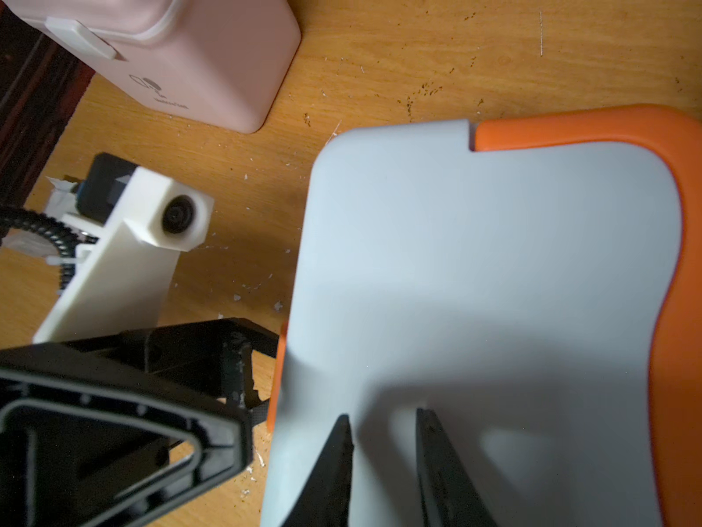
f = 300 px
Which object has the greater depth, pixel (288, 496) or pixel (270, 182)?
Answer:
pixel (270, 182)
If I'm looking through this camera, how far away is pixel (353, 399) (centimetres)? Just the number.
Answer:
10
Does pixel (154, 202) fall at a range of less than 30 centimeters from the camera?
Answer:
Yes.
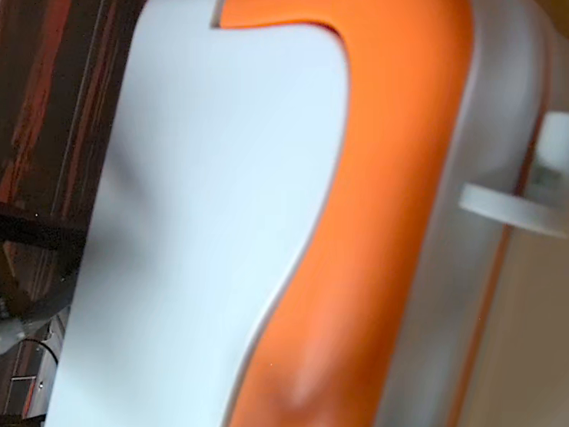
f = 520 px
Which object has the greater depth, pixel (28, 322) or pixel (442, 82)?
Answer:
pixel (28, 322)
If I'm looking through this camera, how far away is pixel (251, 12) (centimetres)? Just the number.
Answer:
13
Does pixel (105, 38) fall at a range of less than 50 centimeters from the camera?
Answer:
No.
